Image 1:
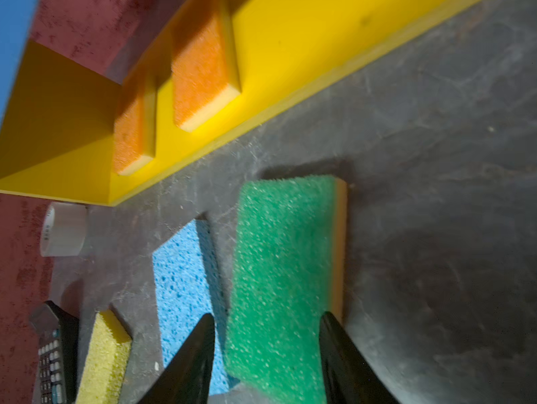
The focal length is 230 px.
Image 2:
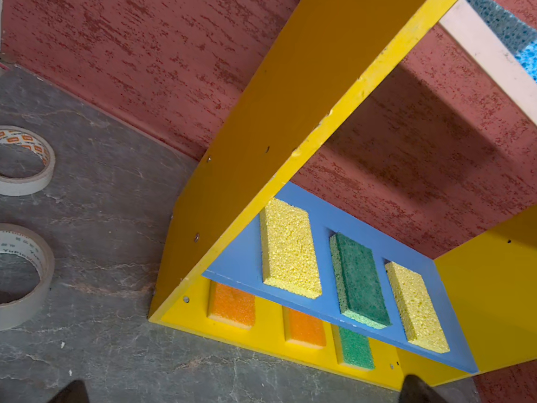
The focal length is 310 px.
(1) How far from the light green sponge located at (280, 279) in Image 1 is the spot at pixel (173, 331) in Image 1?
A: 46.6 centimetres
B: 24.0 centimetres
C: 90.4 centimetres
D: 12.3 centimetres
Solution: D
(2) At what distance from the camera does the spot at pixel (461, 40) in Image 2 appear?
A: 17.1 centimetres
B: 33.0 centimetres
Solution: A
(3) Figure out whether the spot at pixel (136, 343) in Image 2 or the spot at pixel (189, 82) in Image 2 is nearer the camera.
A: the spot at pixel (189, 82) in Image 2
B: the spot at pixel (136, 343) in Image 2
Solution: B
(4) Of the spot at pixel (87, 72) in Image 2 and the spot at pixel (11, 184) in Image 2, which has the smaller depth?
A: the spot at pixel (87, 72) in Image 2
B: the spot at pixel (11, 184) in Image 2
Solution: B
